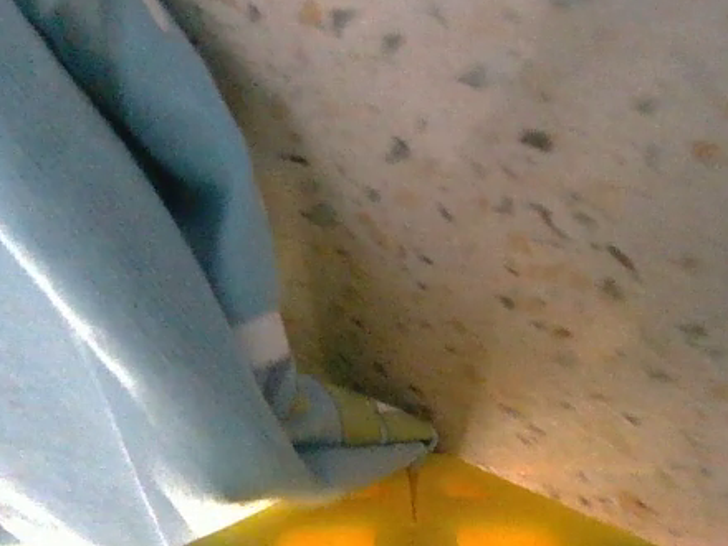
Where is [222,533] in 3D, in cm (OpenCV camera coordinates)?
(-1.5, 2.7, 7.0)

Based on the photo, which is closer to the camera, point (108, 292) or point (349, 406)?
point (108, 292)

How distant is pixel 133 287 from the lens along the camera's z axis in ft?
0.21

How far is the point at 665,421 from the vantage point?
2.60 inches

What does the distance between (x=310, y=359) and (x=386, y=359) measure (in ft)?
0.04

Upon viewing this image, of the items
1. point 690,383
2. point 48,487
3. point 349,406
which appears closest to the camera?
point 690,383

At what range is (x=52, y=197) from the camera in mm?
61

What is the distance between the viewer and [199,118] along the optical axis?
2.53 inches

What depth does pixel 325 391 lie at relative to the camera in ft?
0.28

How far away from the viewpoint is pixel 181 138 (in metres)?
0.07

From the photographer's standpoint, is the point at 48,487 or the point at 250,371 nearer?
the point at 250,371

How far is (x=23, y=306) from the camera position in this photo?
0.306 ft

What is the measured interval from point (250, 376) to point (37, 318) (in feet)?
0.13

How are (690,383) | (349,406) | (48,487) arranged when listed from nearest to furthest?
(690,383)
(349,406)
(48,487)

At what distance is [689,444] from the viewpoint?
0.07 meters

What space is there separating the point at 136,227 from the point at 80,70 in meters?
0.02

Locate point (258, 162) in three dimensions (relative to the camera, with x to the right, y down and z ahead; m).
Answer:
(-0.011, -0.012, 0.072)

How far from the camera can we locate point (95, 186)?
63mm

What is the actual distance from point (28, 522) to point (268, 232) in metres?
0.11

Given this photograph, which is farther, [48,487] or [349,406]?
[48,487]

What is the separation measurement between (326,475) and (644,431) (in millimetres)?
37

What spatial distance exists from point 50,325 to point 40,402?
0.02 meters

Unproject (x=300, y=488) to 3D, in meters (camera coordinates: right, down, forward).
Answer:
(-0.007, 0.025, 0.077)
